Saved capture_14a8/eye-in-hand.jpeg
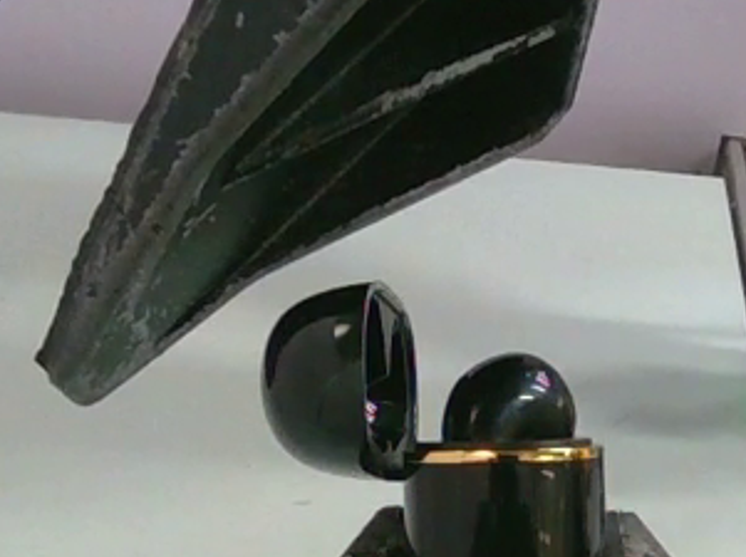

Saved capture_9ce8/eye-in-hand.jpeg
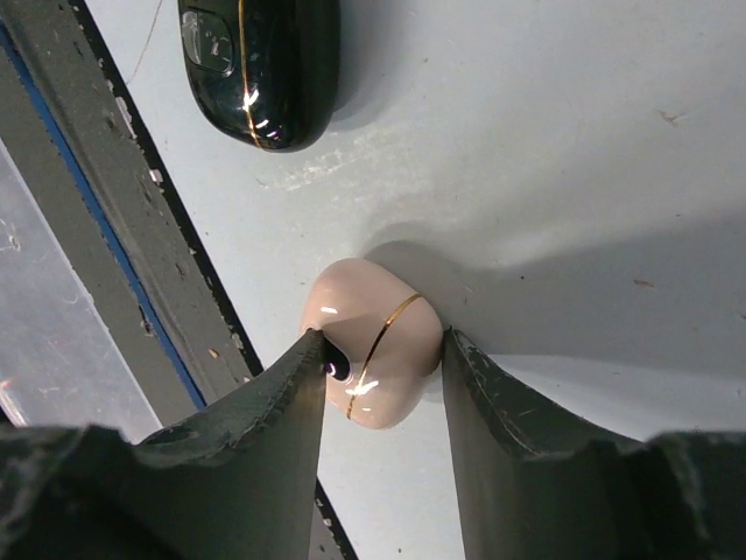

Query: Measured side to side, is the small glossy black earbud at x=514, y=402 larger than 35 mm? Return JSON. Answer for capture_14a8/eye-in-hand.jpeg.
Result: {"value": false}
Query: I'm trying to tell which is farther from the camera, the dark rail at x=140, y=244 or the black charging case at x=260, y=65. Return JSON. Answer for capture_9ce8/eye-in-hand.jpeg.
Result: {"value": "dark rail"}
